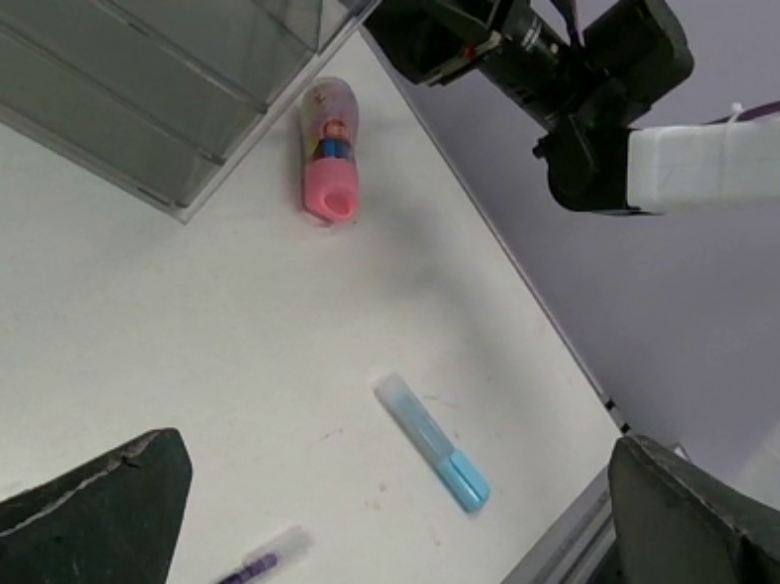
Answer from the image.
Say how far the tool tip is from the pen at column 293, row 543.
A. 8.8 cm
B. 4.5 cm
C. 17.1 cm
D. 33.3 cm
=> D
